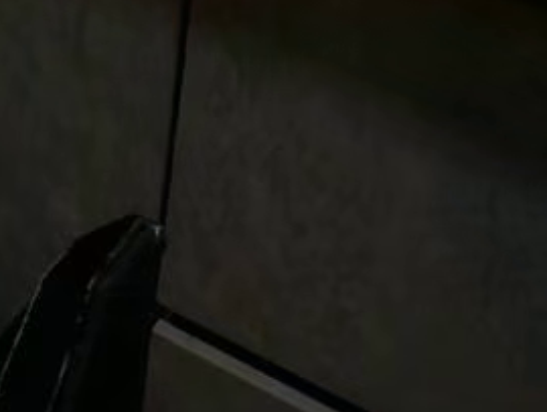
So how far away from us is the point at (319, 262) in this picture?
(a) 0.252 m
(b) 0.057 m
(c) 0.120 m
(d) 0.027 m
(a) 0.252 m
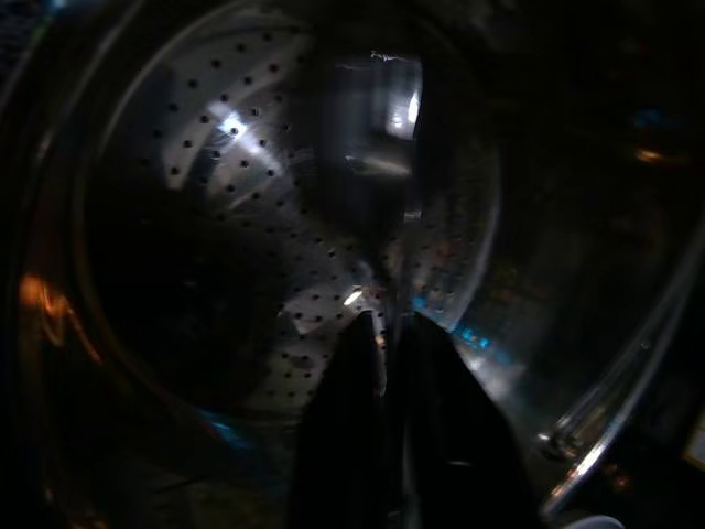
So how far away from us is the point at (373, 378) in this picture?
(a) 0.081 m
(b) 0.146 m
(a) 0.081 m
